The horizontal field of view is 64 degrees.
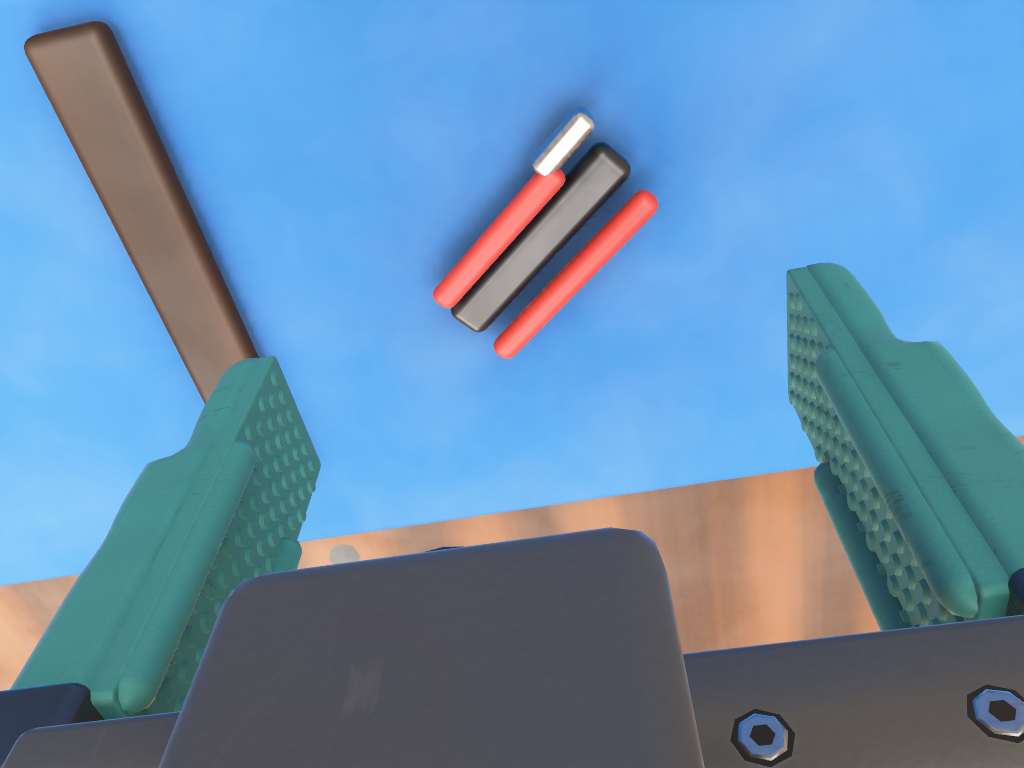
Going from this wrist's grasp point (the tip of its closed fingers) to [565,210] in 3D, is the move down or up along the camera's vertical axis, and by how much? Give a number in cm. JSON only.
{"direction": "up", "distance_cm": 4.2}

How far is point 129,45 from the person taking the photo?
19.1cm

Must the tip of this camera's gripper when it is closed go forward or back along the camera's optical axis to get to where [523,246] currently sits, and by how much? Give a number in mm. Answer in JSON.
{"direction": "forward", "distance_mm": 52}

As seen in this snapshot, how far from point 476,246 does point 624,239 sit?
0.122ft

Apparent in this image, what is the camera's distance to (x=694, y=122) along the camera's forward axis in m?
0.20

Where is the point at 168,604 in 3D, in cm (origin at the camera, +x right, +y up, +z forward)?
(-4.4, -2.8, 10.6)

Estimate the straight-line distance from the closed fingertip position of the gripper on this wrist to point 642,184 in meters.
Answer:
0.08

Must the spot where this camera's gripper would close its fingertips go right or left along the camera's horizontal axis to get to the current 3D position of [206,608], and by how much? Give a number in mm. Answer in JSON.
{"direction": "left", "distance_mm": 48}

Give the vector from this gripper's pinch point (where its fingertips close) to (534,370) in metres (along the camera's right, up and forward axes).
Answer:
(0.002, 0.002, 0.082)

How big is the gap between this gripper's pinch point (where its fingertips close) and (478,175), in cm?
7.2

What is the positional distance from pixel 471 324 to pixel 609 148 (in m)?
0.06

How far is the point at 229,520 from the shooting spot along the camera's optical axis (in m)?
0.12

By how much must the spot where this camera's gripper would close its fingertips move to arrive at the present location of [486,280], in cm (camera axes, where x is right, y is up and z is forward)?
(-1.1, 2.6, 5.8)

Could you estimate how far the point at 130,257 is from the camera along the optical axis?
0.700 feet

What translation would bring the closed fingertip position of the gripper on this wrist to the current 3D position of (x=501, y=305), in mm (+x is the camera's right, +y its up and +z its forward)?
(-7, 19, 62)

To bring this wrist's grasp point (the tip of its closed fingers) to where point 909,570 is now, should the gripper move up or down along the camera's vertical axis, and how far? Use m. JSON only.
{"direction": "down", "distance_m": 0.025}

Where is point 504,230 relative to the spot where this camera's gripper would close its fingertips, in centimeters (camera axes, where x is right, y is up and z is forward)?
(-0.6, 3.6, 4.6)

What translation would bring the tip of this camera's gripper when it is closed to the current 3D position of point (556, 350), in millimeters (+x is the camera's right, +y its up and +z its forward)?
(8, 8, 78)

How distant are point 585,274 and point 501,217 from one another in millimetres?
26

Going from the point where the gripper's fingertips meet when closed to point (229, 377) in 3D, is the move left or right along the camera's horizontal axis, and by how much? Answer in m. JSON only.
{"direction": "left", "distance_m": 0.056}
